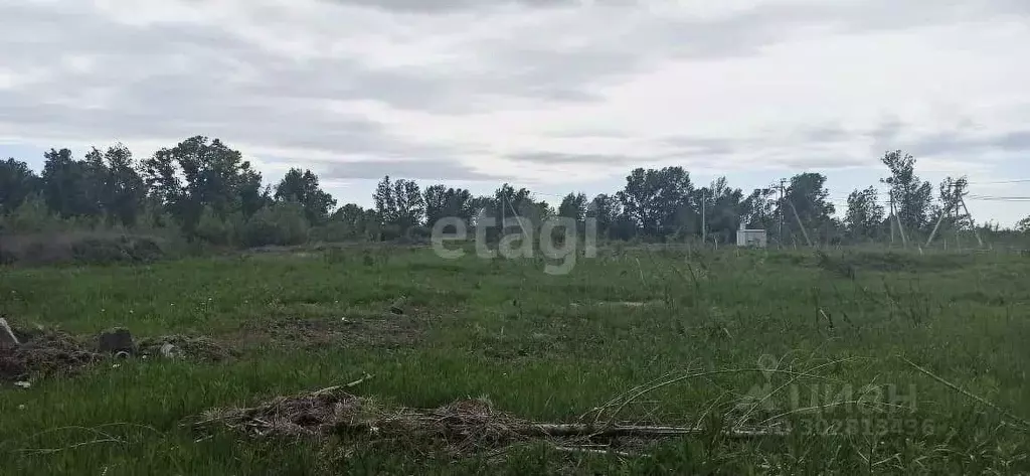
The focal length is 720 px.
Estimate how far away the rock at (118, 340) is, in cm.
640.6
